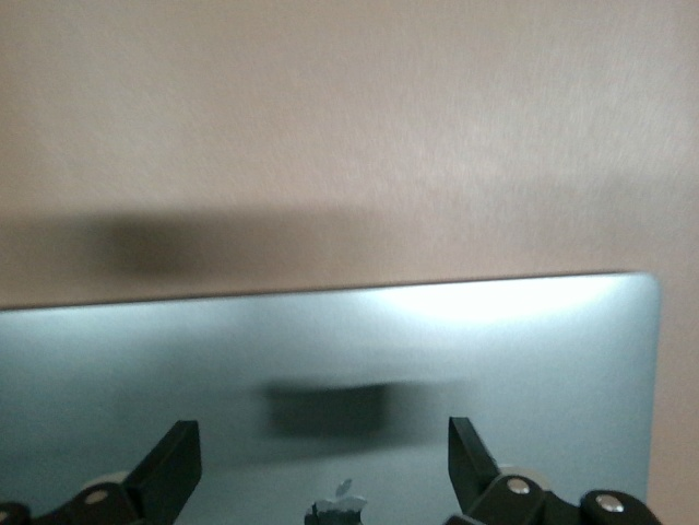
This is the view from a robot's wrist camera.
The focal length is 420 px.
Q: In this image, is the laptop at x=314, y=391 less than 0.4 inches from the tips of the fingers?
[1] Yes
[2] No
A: [2]
